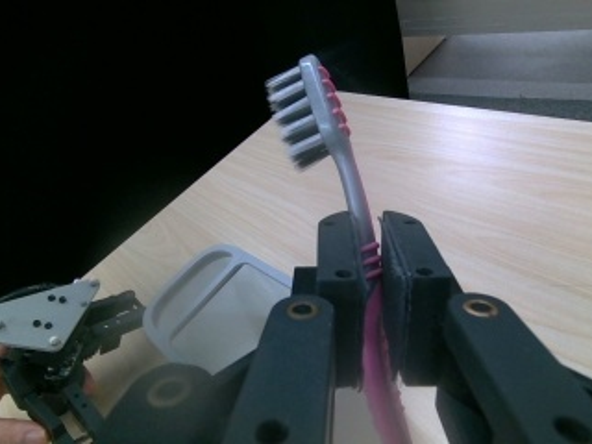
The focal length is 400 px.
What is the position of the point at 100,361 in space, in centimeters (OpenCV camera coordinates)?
(-20.3, 14.6, 43.7)

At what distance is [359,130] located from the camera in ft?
1.779

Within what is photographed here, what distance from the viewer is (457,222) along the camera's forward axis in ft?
1.196

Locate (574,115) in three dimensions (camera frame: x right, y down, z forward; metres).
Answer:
(0.980, -0.375, 1.327)

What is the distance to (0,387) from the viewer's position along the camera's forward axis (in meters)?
0.316

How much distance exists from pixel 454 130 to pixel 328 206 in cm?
17.4

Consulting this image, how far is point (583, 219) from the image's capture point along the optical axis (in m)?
0.312

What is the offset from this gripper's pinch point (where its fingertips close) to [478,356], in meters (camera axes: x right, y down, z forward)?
(0.008, 0.014, -0.054)

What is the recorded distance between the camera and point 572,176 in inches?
13.63

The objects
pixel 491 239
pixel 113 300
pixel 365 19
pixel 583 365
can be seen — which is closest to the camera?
pixel 583 365

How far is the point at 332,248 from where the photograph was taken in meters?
0.088

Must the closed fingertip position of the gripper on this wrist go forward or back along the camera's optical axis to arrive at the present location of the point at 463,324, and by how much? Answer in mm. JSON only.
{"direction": "back", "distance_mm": 47}

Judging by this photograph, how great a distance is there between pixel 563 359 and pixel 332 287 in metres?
0.254

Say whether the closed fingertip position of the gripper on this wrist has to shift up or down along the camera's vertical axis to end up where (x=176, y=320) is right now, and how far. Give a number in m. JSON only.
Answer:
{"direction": "down", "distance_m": 0.056}

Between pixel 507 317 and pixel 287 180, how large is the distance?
18.65 inches

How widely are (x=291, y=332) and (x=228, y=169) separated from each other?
56.9cm

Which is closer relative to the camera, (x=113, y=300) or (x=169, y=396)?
(x=169, y=396)

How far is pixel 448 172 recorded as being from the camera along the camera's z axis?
1.364 feet

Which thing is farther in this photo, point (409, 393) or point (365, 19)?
point (365, 19)

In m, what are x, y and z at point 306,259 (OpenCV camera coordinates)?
(0.011, 0.039, 0.416)

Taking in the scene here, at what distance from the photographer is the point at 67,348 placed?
0.314 metres

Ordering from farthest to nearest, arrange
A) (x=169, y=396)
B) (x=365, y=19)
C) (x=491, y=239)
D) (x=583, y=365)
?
(x=365, y=19)
(x=491, y=239)
(x=583, y=365)
(x=169, y=396)

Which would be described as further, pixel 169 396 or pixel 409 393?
pixel 409 393

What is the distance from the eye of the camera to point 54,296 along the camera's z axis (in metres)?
0.305

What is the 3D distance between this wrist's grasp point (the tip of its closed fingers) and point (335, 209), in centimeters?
34.2

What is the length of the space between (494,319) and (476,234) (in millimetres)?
311

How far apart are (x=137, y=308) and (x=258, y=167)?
268 mm
